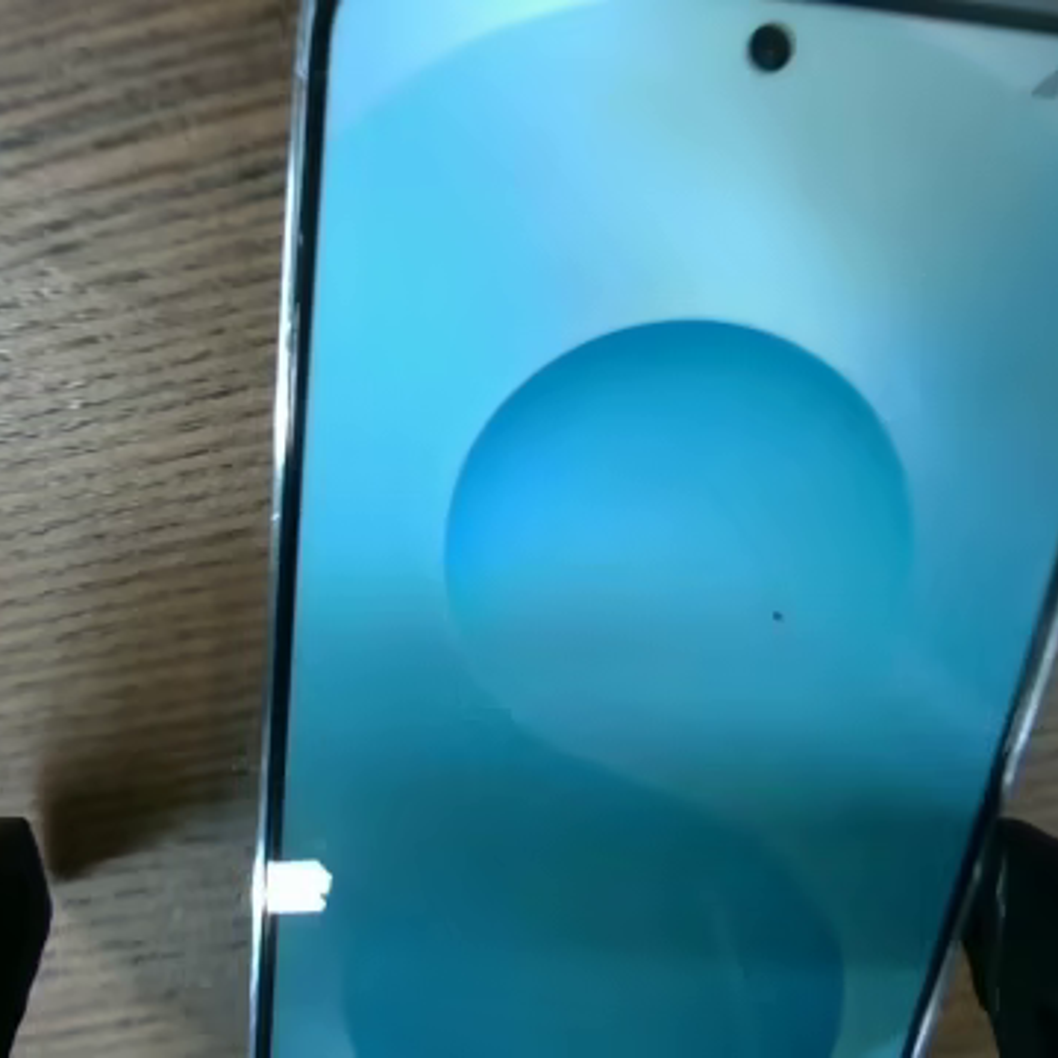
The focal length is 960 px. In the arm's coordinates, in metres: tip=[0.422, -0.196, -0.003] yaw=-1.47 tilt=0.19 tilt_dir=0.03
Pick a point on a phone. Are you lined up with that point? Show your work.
Phone: at (733, 251)
Spot straight below the gripper: (506, 869)
Offset right in the picture: about 0.018 m
Offset up in the picture: about 0.059 m
Picture right, in the arm's axes = (cos(yaw), sin(yaw)) = (cos(-1.47), sin(-1.47)) = (0.101, -0.995)
Picture up, in the arm's axes = (-sin(yaw), cos(yaw)) = (0.995, 0.101)
Move = offset right * picture right + offset up * picture up = 0.018 * (0.101, -0.995) + 0.059 * (0.995, 0.101) = (0.061, -0.012) m
Target = tip + move = (0.422, -0.196) + (0.061, -0.012) = (0.483, -0.208) m
Length of the move = sqrt(0.061^2 + (-0.012)^2) = 0.062 m
Lined up (within 0.02 m)? 0.062 >= 0.02, so no
